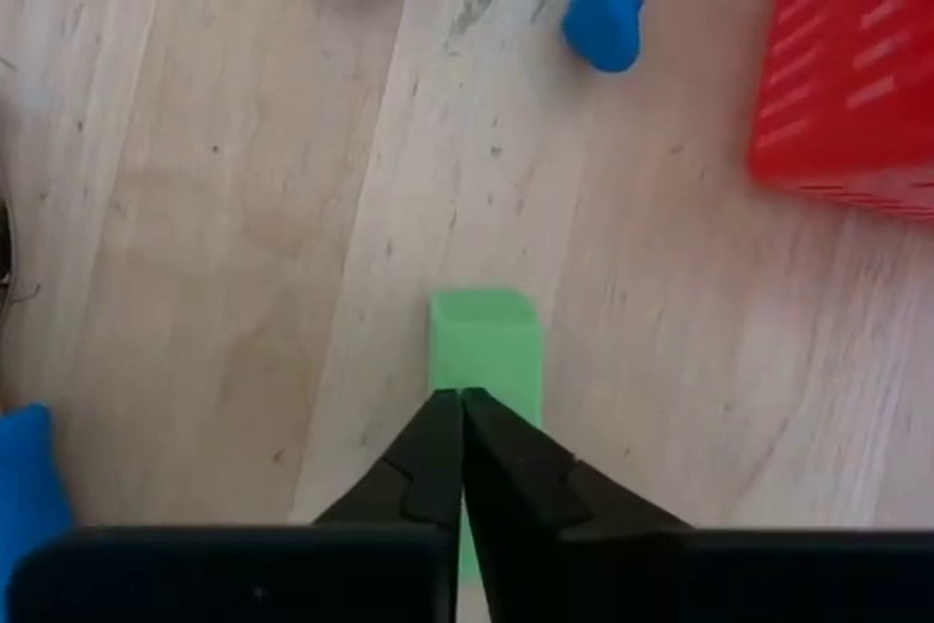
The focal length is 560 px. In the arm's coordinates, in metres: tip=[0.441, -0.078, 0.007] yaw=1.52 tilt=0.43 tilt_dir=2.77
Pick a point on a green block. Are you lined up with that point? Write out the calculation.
Green block: pixel (486, 341)
Where the gripper would land: (454, 407)
Error right in the image ≈ 0.002 m
Error up in the image ≈ 0.013 m
Image right, in the arm's axes = (cos(yaw), sin(yaw)) = (cos(1.52), sin(1.52)) = (0.051, 0.999)
Image up, in the arm's axes = (-sin(yaw), cos(yaw)) = (-0.999, 0.051)
Move = error right * image right + error up * image up = 0.002 * (0.051, 0.999) + 0.013 * (-0.999, 0.051) = (-0.013, 0.003) m
Goal = tip + move = (0.441, -0.078) + (-0.013, 0.003) = (0.428, -0.075) m
Distance to move = sqrt((-0.013)^2 + 0.003^2) = 0.013 m
Lined up (within 0.02 m)? 0.013 < 0.02, so yes
